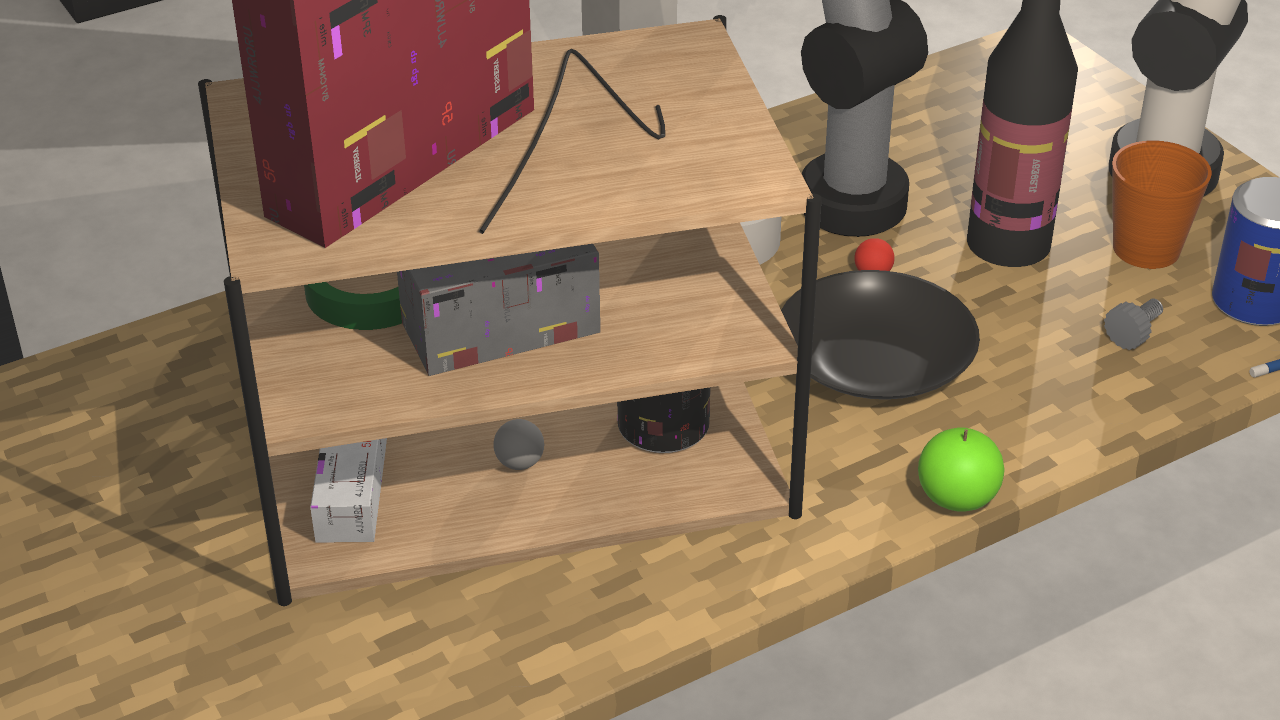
The actual distance between the bowl at <886, 334> and the cup at <1155, 200> is close to 0.3 m.
The 3D distance between the ball at <518, 444> and the bolt at <1131, 323> comes to 0.5 m.
The ball at <518, 444> sits 1.6 m from the camera.
The vector from point <808, 453> to point <517, 471> has a length of 0.2 m.
distance from point <952, 438> to point <696, 429> is roughly 0.2 m
The bolt at <1131, 323> lies at roughly 1.7 m from the camera.
